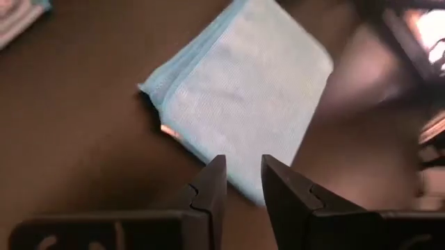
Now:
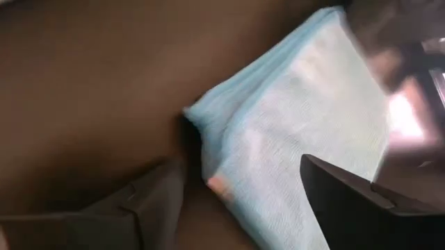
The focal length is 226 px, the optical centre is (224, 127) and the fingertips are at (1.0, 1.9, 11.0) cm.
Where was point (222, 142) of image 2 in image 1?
[165, 102]
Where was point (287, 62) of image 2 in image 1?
[217, 37]
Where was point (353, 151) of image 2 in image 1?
[289, 96]
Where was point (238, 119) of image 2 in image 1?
[175, 86]
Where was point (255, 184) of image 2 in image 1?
[196, 126]
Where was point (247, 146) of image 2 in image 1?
[185, 103]
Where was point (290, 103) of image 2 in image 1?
[223, 69]
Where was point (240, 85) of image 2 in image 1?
[179, 61]
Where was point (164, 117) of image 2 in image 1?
[128, 93]
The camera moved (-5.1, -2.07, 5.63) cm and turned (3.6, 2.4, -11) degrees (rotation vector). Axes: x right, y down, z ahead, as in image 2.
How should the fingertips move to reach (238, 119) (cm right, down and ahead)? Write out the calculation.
Match in image 1: (175, 86)
Lens distortion: small
Corrected for the turn = (175, 86) rotated by (-3.6, -2.4, 11) degrees = (173, 91)
Shift in x = 173 - 238 = -65 px
Pixels from centre = 173 - 224 = -51 px
Depth = (focal length * move right - pixels from centre * move ahead) / shift = (226 * (-5.1) - (-51) * 5.63) / (-65) = (-1152.6 - (-287.13)) / (-65) = -865.47 / (-65) = 13.3 cm
Right of the camera = (x - centre x) * depth / focal length = (238 - 224) * 13.3 / 226 = 0.8 cm
Down from the camera = (y - centre y) * depth / focal length = (119 - 127) * 13.3 / 226 = -0.5 cm
Offset = (right, down, depth) - fingertips = (0.8, -0.5, 13.3) - (1.0, 1.9, 11.0) = (-0.2, -2.4, 2.3) cm
Between the fingers? no
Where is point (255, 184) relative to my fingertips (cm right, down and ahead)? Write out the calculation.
Match in image 1: (196, 126)
Lens distortion: small
Corrected for the turn = (196, 126) rotated by (-3.6, -2.4, 11) degrees = (186, 134)
Shift in x = 186 - 255 = -69 px
Pixels from centre = 186 - 224 = -38 px
Depth = (focal length * move right - pixels from centre * move ahead) / shift = (226 * (-5.1) - (-38) * 5.63) / (-69) = (-1152.6 - (-213.94)) / (-69) = -938.66 / (-69) = 13.6 cm
Right of the camera = (x - centre x) * depth / focal length = (255 - 224) * 13.6 / 226 = 1.9 cm
Down from the camera = (y - centre y) * depth / focal length = (184 - 127) * 13.6 / 226 = 3.4 cm
Offset = (right, down, depth) - fingertips = (1.9, 3.4, 13.6) - (1.0, 1.9, 11.0) = (0.9, 1.5, 2.6) cm
Between the fingers? no
